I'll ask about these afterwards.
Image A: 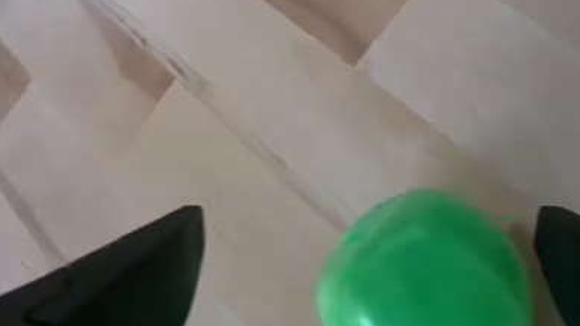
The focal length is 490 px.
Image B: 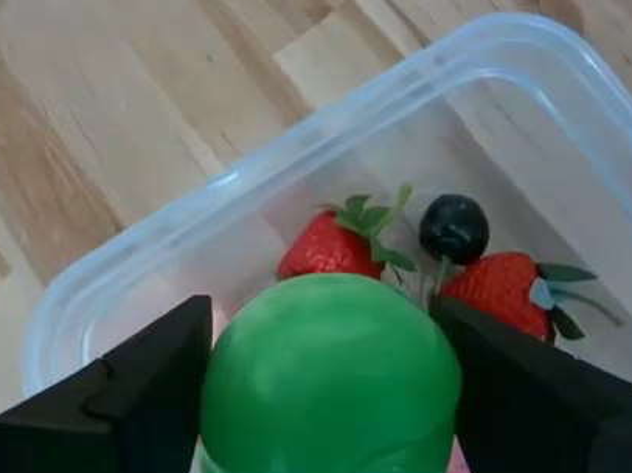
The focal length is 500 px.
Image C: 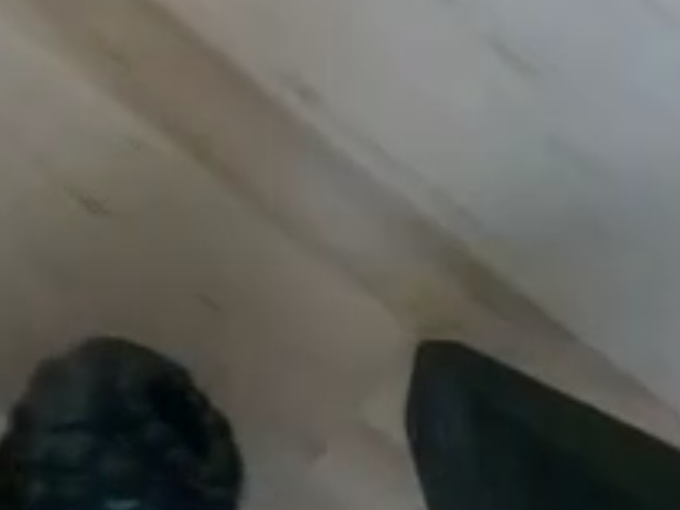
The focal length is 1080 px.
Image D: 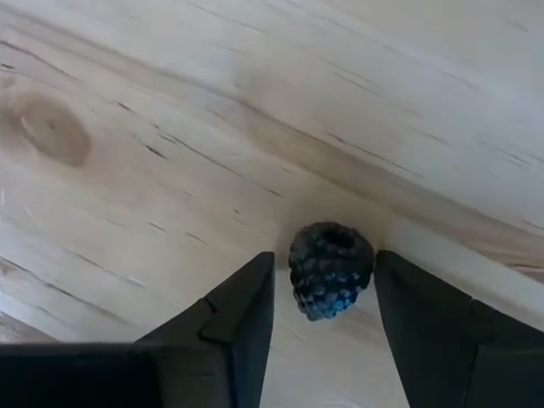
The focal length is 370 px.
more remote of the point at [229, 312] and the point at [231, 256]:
the point at [231, 256]
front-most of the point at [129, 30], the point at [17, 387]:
the point at [17, 387]
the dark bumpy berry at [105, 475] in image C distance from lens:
9.1 cm
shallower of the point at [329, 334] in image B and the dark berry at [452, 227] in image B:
the point at [329, 334] in image B
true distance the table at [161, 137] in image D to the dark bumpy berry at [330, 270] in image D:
5.9 cm
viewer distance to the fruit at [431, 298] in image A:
9.4 cm
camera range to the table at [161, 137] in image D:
10.5 cm
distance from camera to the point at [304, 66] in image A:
15.8 cm
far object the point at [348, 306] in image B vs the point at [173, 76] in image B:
the point at [173, 76] in image B
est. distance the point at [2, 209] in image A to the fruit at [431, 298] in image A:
18.1 cm
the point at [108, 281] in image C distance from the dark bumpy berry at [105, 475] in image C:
2.0 cm
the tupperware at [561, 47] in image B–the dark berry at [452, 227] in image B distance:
9.9 cm
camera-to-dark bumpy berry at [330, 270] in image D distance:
9.4 cm
